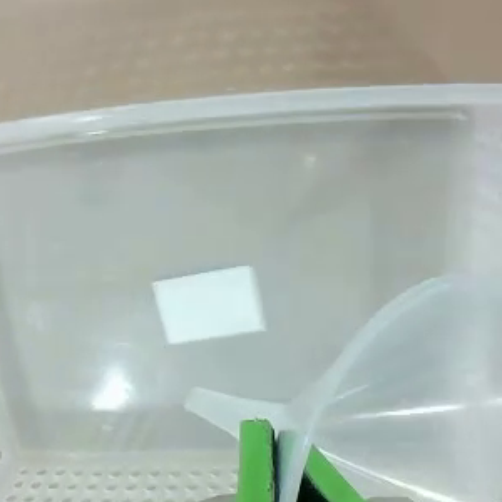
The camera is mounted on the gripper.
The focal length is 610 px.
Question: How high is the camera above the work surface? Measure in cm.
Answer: 28.8

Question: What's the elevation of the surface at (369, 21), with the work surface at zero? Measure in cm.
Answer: 0.0

